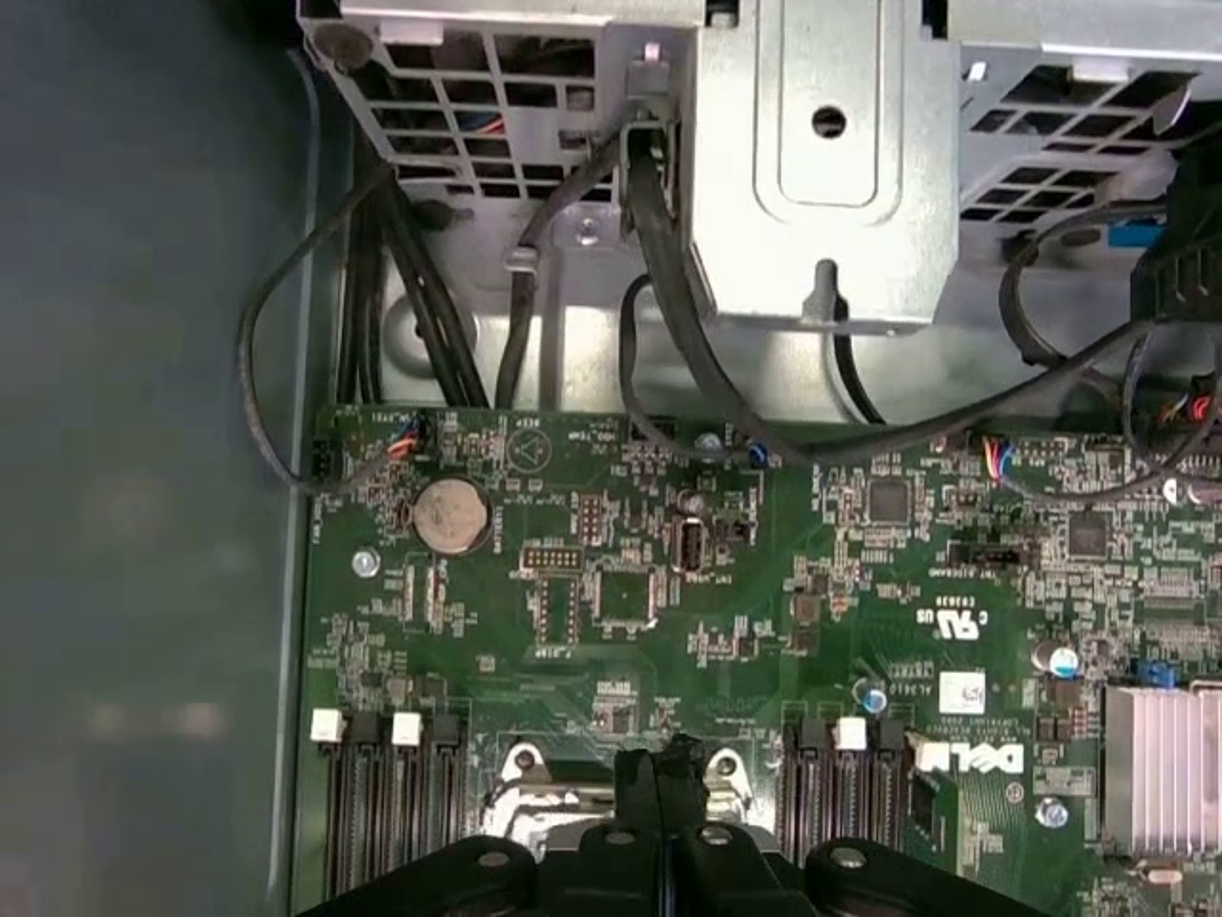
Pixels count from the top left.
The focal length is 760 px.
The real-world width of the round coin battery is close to twenty-two millimetres.
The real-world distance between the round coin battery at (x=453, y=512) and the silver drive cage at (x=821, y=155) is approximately one hundred twenty-seven millimetres.
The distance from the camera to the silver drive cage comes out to one hundred thirty-four millimetres.
